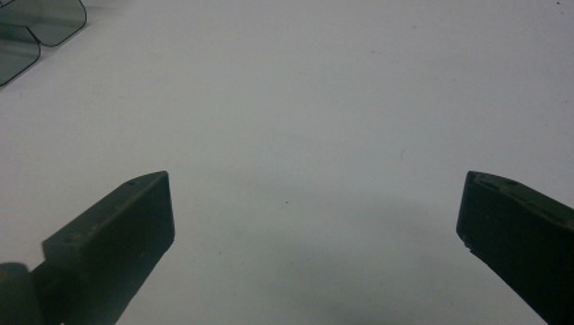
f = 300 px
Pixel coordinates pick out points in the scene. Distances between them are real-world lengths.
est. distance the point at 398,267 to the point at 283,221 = 6.0 cm.
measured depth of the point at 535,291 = 6.9 cm.
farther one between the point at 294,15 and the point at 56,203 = The point at 294,15.
